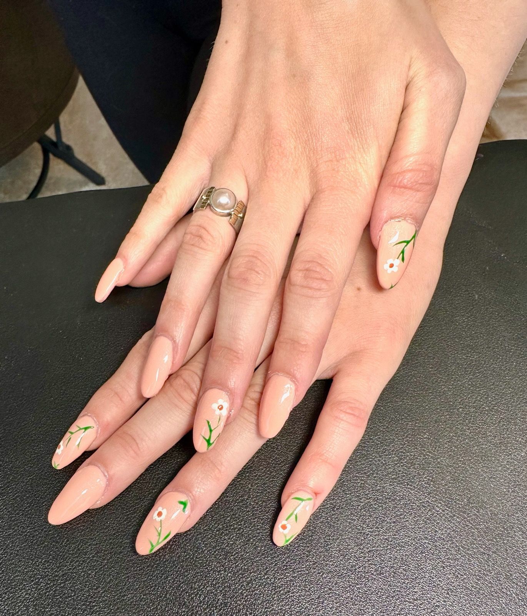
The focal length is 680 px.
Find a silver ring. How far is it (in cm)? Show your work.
Position in the image: (223, 205)
Opposite edges: (201, 193), (244, 217)
Apparent size = sqrt((244 - 201)^2 + (217 - 193)^2) = 49 px
Physical size ≈ 2.0 cm
Depth = focal length * physical size / apparent size = 680 * 2.0 / 49 = 27.8 cm
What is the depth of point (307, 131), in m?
0.27
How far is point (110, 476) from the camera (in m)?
0.25
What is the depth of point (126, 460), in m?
0.25
